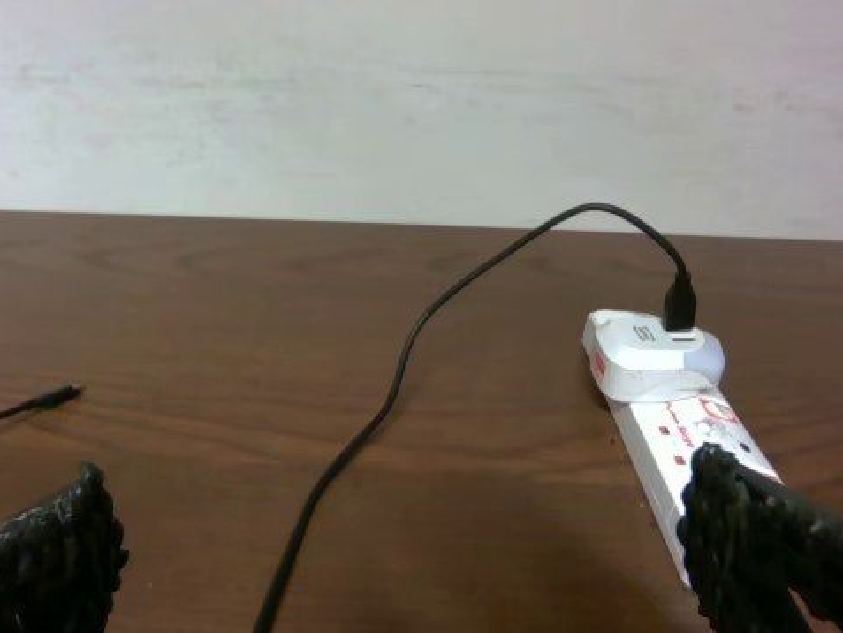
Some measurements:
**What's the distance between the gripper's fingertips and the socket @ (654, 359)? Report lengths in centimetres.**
About 27.4 centimetres

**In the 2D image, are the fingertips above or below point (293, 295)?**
Below

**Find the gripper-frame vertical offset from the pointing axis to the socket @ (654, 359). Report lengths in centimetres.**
Down 8.7 centimetres

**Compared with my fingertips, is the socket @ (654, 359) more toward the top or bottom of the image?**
Top

